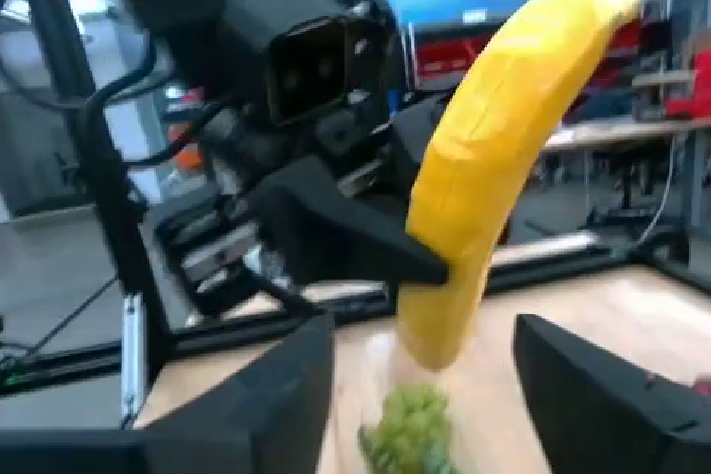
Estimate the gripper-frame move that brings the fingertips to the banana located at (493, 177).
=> 1.1 in right, 0.9 in up and 2.3 in forward
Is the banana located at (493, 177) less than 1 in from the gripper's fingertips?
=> No
